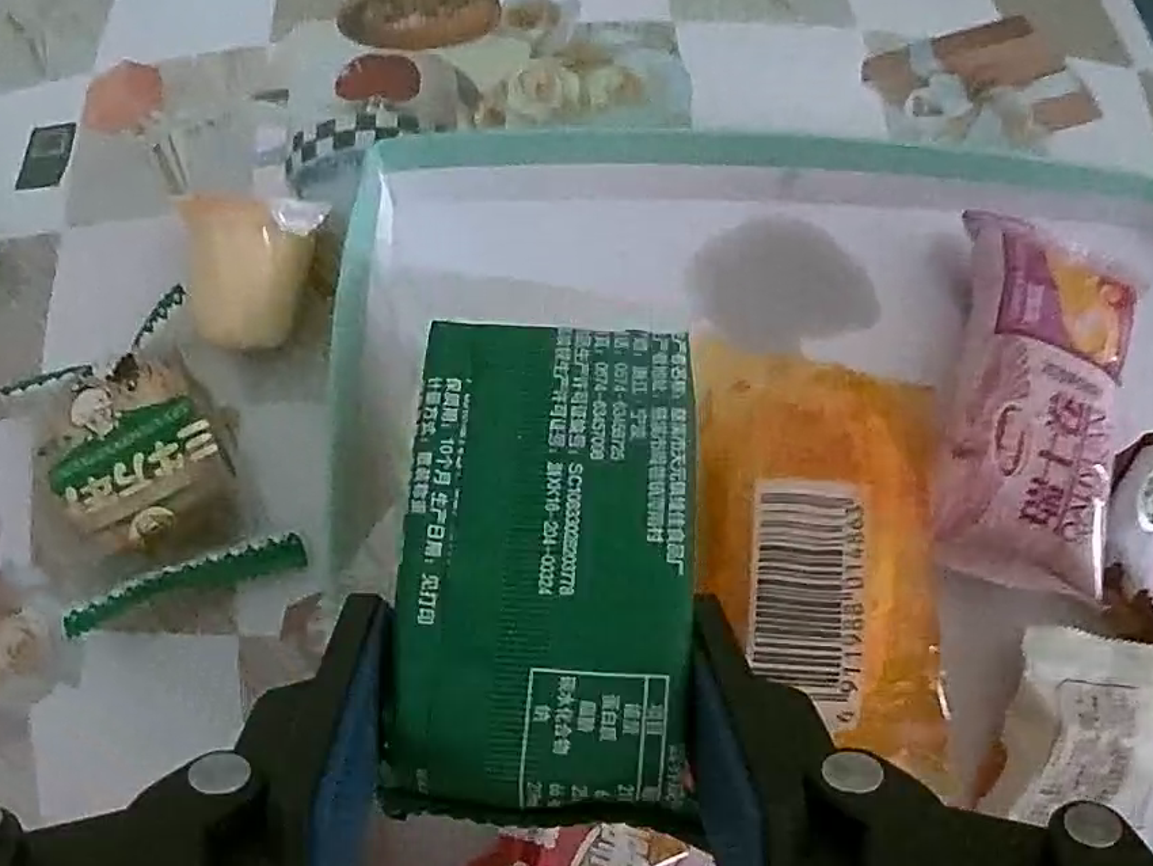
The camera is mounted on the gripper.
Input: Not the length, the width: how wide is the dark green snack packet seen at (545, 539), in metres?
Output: I'd put it at 0.039m.
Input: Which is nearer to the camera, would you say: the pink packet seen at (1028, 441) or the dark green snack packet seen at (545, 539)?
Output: The nearer one is the dark green snack packet.
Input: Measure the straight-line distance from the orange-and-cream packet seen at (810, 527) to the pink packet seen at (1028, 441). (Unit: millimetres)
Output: Around 70mm, point to point.
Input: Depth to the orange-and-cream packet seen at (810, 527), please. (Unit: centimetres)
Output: 16.0cm from the camera.
